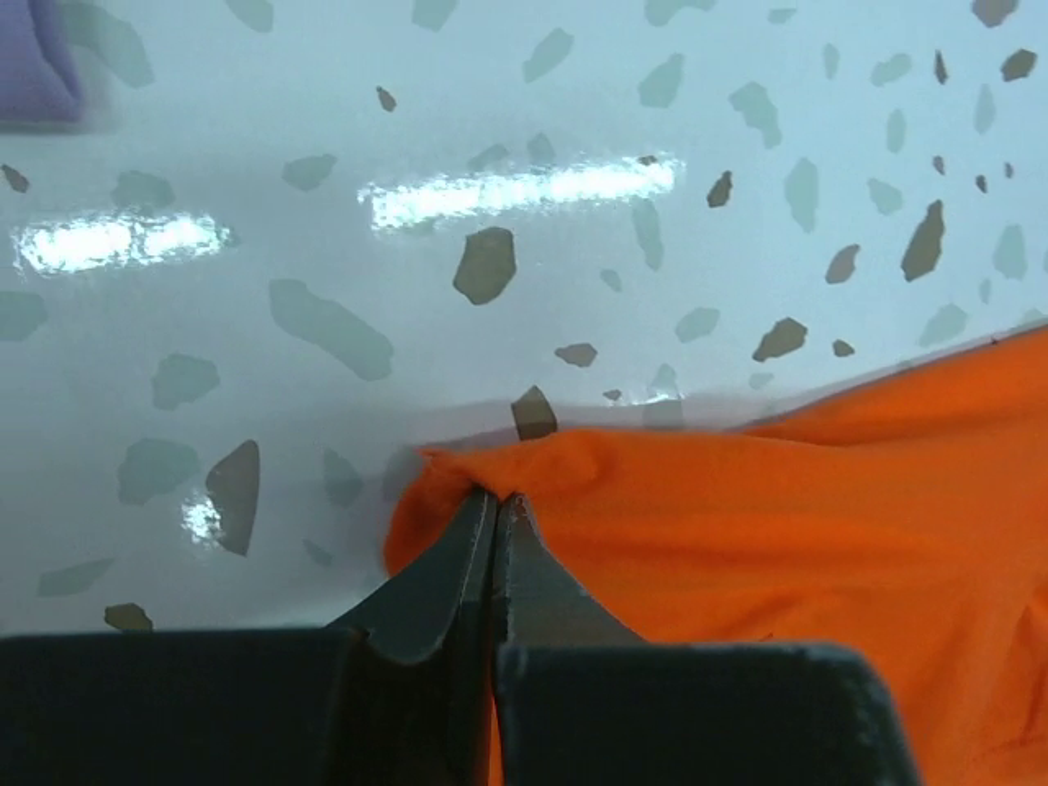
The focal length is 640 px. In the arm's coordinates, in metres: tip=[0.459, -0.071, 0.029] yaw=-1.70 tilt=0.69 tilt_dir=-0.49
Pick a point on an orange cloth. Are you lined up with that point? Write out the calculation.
Orange cloth: pixel (875, 523)
Going straight down, the gripper lands at: (482, 479)
Gap right in the image ≈ 0.125 m
Gap up in the image ≈ -0.023 m
Image right, in the arm's axes = (cos(yaw), sin(yaw)) = (cos(-1.70), sin(-1.70)) = (-0.129, -0.992)
Image up, in the arm's axes = (-sin(yaw), cos(yaw)) = (0.992, -0.129)
Move = gap right * image right + gap up * image up = 0.125 * (-0.129, -0.992) + (-0.023) * (0.992, -0.129) = (-0.039, -0.121) m
Goal = tip + move = (0.459, -0.071) + (-0.039, -0.121) = (0.420, -0.192) m
Length of the move = sqrt((-0.039)^2 + (-0.121)^2) = 0.127 m
Lined up (within 0.02 m)? 0.127 >= 0.02, so no
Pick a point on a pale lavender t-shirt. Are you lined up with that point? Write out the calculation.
Pale lavender t-shirt: pixel (38, 74)
Going straight down, the gripper lands at: (482, 479)
Gap right in the image ≈ -0.080 m
Gap up in the image ≈ 0.084 m
Image right, in the arm's axes = (cos(yaw), sin(yaw)) = (cos(-1.70), sin(-1.70)) = (-0.129, -0.992)
Image up, in the arm's axes = (-sin(yaw), cos(yaw)) = (0.992, -0.129)
Move = gap right * image right + gap up * image up = -0.080 * (-0.129, -0.992) + 0.084 * (0.992, -0.129) = (0.094, 0.069) m
Goal = tip + move = (0.459, -0.071) + (0.094, 0.069) = (0.553, -0.002) m
Length of the move = sqrt(0.094^2 + 0.069^2) = 0.117 m
Lined up (within 0.02 m)? 0.117 >= 0.02, so no
